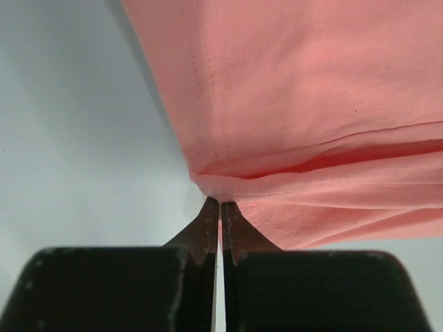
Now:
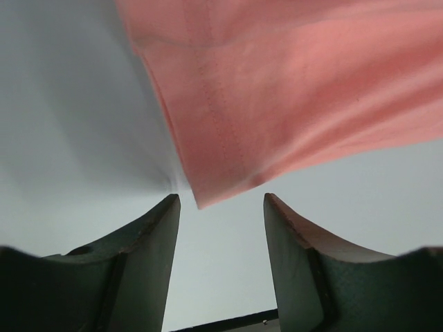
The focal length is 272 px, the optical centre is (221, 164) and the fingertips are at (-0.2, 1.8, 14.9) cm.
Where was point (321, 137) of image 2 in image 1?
[326, 239]
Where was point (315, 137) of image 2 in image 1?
[321, 239]
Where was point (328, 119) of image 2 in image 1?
[331, 232]
